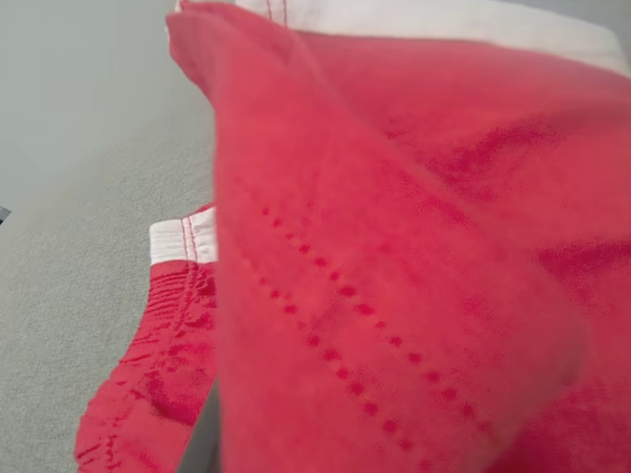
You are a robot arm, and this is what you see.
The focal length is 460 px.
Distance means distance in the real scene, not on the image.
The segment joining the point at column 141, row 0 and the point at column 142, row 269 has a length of 457 mm.
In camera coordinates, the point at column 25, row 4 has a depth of 582 mm.
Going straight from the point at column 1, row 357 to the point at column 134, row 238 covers 148 mm.
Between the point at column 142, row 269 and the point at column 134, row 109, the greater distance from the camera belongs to the point at column 134, row 109.
